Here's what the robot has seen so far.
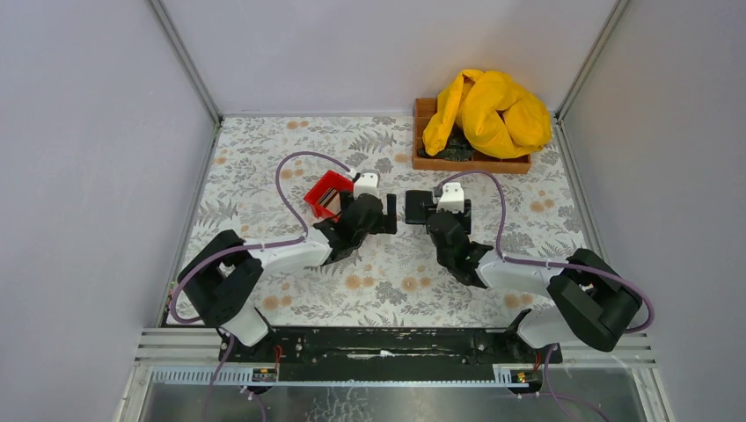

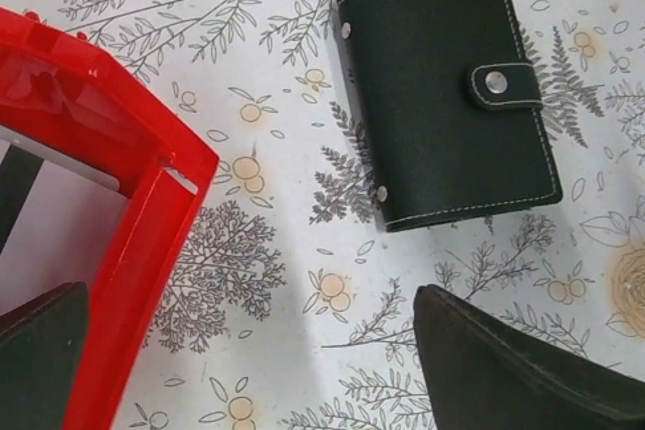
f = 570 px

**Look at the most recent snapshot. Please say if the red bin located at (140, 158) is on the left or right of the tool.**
Left

